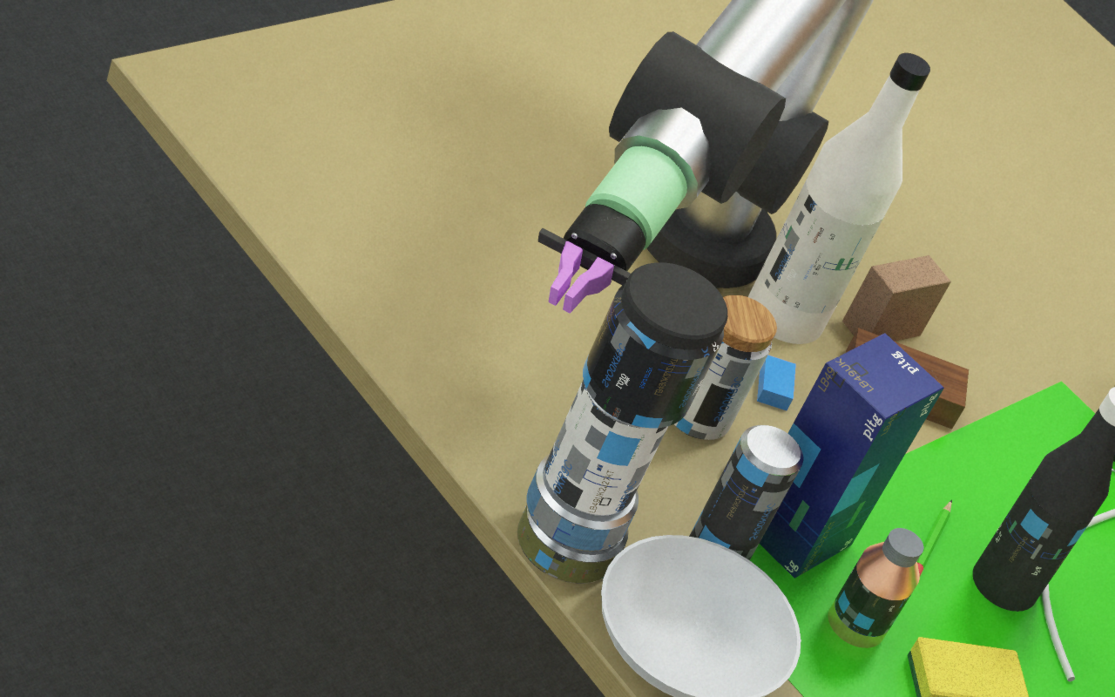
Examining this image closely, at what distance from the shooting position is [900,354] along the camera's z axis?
2.022m

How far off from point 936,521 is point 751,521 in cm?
24.3

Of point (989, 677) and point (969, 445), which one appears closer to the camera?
point (989, 677)

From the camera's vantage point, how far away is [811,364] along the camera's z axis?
2.292 m

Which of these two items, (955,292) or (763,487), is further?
(955,292)

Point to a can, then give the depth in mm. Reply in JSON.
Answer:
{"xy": [750, 490], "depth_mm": 1991}

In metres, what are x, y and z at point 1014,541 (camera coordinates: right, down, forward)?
(0.380, 0.160, 2.101)

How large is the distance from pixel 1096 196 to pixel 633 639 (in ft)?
2.974

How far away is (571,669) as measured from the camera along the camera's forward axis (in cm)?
277.6

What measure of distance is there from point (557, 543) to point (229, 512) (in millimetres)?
878

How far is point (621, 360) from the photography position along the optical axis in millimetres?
1852

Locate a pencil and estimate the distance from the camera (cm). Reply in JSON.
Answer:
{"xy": [934, 536], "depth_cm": 216.5}

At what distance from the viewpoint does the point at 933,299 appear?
2.330 metres

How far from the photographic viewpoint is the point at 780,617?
2008 millimetres

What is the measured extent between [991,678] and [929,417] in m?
0.318

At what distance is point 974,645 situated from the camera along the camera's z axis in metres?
2.063

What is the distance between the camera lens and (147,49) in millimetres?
3311

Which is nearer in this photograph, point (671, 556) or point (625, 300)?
point (625, 300)

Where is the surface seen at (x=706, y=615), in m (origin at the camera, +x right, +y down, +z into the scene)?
(0.119, 0.214, 2.022)
